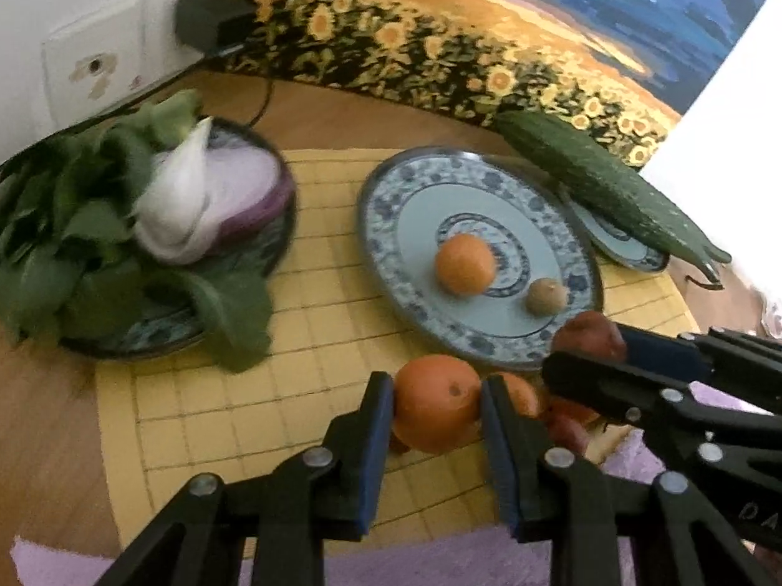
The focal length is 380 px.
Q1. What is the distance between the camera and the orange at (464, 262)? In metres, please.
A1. The depth is 0.20 m.

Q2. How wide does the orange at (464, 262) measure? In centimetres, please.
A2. 3 cm or so.

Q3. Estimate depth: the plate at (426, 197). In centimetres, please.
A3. It's 25 cm away.

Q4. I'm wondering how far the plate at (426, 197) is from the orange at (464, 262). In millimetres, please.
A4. About 76 mm, straight-line.

